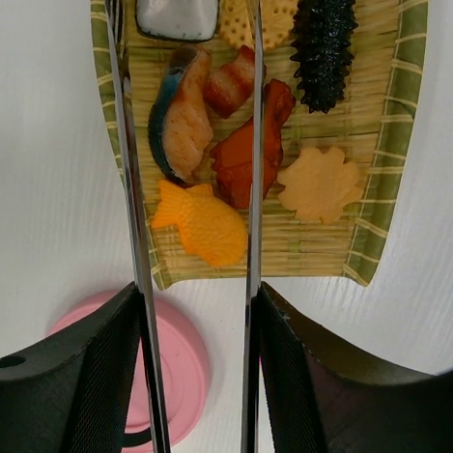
Prompt: How far should the jaws open to grab the leaf-shaped biscuit at column 319, row 183 (centimetres)?
Response: 3.6

Prompt: In this picture, how far from the camera is the leaf-shaped biscuit at column 319, row 183 (centimetres)?
Response: 20.4

Prompt: What's the depth to the dimpled round cracker at column 236, row 39 (centimetres)?
Response: 20.6

Prompt: Depth of the woven tray from the viewer (centimetres)?
Response: 20.2

Prompt: At what distance from the camera does the pink lid appear (centimetres)?
Response: 25.6

